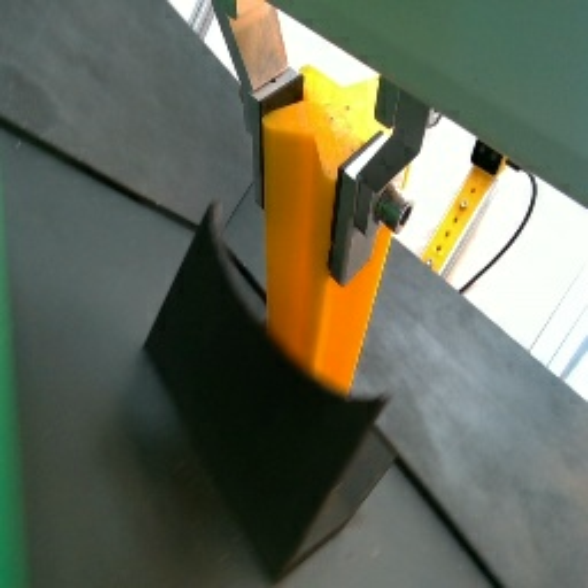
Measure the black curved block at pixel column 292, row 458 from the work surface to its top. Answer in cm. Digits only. 6.3
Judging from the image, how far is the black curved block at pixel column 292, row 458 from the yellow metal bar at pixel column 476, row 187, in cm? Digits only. 49.4
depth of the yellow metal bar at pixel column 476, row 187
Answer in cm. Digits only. 52.2
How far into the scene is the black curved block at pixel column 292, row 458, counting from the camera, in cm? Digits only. 14.9
